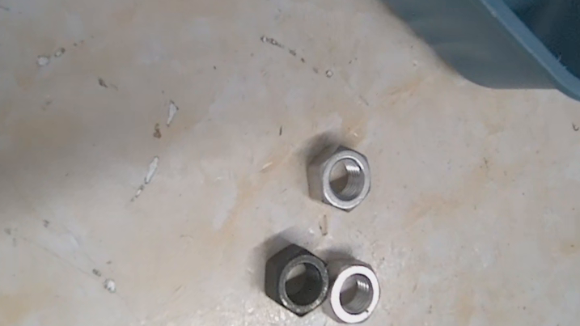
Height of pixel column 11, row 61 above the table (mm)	0
